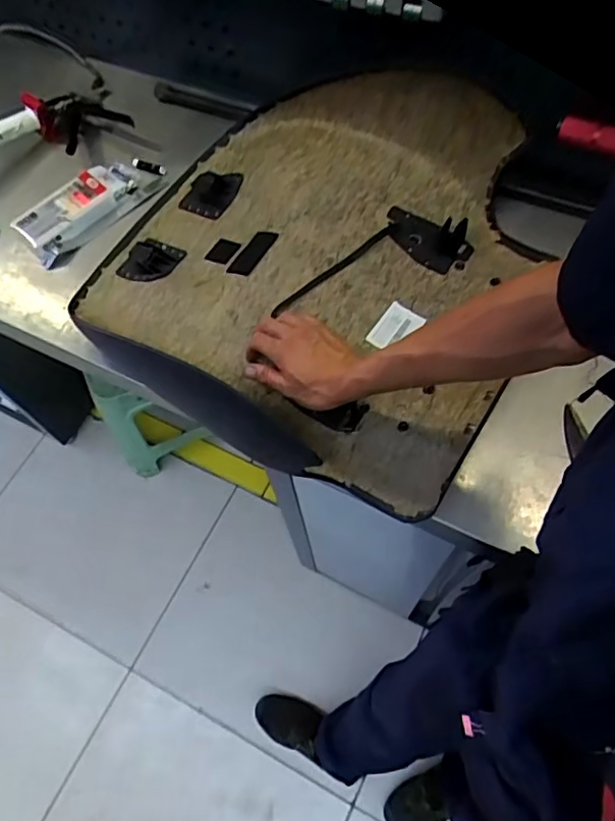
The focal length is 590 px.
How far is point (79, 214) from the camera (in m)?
0.945
